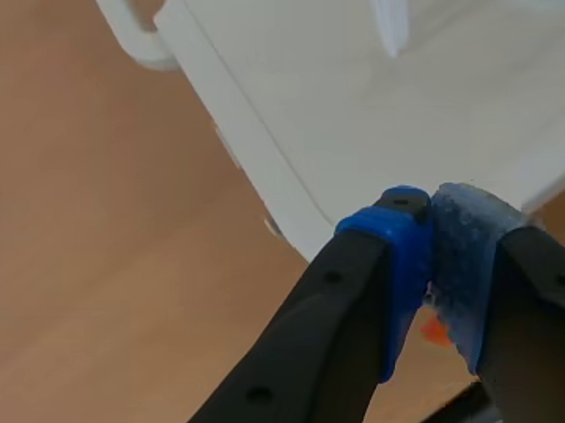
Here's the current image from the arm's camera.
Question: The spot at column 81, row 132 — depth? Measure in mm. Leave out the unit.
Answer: 678

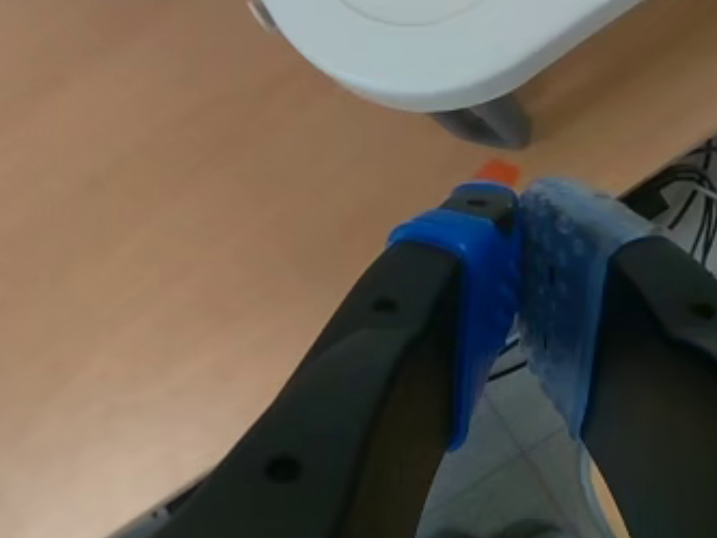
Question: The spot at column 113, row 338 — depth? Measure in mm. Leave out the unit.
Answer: 557

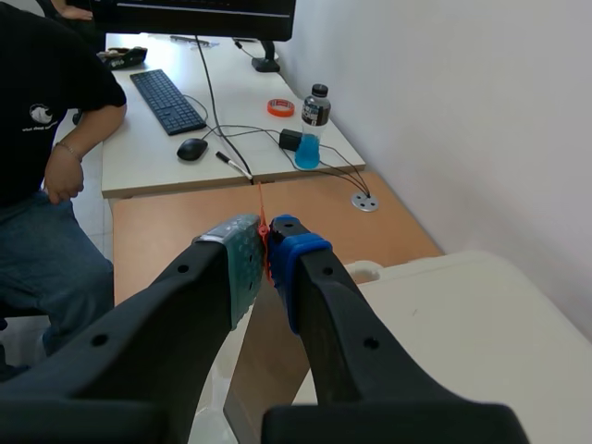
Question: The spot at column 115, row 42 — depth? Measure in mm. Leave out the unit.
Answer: 1380

